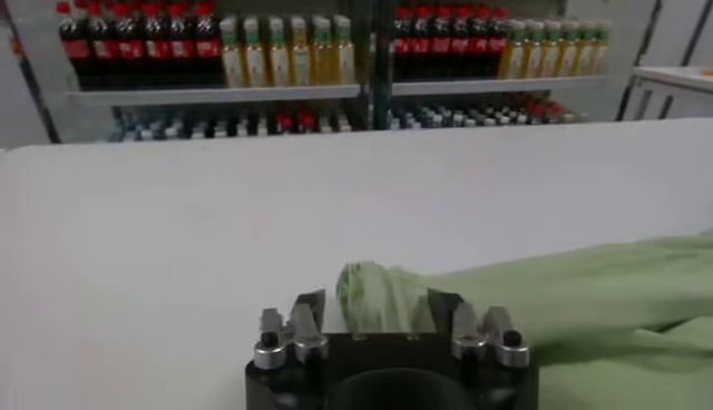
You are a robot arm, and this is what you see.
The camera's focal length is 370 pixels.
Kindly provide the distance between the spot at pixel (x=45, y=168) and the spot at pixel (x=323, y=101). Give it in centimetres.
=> 110.1cm
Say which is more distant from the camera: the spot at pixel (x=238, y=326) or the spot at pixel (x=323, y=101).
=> the spot at pixel (x=323, y=101)
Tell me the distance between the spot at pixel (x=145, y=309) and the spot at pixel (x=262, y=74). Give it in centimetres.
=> 106.2cm
